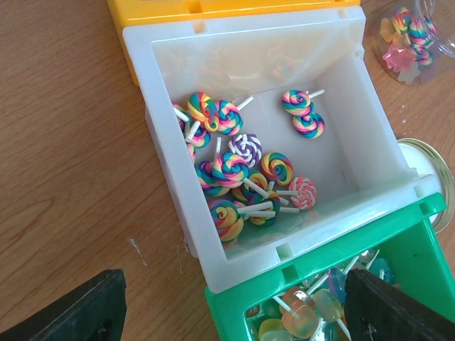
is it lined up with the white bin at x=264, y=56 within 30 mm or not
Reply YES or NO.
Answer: NO
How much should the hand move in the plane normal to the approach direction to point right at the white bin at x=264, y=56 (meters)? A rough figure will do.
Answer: 0.02 m to the right, 0.06 m up
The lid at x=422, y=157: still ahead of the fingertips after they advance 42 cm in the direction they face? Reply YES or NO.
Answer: NO
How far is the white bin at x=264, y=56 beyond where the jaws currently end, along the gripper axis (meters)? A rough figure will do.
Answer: ~0.12 m
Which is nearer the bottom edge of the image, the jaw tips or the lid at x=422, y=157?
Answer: the jaw tips
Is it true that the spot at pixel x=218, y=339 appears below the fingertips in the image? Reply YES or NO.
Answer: YES
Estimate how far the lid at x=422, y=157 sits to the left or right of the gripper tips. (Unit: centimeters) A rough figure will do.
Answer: 17 cm to the right
